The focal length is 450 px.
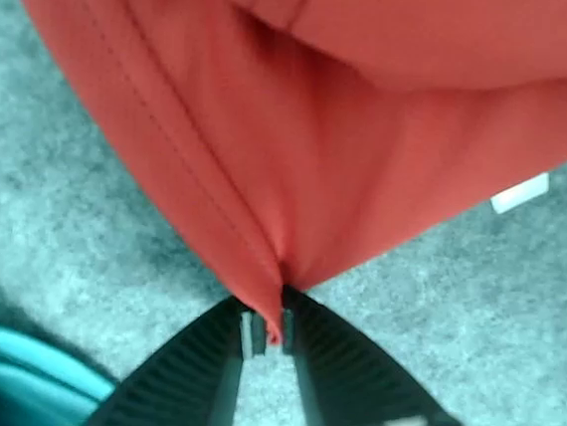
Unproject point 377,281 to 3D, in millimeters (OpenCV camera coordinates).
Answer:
(25, 18, 119)

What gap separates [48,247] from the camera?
0.10m

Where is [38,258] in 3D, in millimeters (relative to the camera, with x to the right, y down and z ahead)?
(-56, 10, 104)

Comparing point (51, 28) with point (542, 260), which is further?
point (542, 260)

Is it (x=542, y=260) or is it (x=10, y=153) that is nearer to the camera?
(x=10, y=153)

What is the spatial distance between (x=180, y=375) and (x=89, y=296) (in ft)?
0.11

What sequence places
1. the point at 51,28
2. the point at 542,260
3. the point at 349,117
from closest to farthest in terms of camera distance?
the point at 51,28 → the point at 349,117 → the point at 542,260

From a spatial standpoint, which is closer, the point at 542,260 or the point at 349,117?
the point at 349,117

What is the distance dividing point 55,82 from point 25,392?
0.258 feet

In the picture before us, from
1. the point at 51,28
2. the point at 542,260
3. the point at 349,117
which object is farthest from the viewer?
the point at 542,260

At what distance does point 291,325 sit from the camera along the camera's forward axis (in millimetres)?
112

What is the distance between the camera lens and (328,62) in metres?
0.10

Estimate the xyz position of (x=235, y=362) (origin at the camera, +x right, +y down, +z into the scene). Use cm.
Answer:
(-1.1, 3.5, 10.4)

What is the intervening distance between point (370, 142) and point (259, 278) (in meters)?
0.04

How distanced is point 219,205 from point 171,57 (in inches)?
1.26

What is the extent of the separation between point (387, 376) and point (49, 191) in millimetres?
80

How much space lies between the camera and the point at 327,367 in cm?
9.4

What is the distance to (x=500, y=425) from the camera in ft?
0.52

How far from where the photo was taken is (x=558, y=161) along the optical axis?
4.31 inches

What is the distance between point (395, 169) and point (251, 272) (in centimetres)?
4.2

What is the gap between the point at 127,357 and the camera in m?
0.12

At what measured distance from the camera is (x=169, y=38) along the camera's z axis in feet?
0.28

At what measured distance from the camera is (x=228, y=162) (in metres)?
0.10
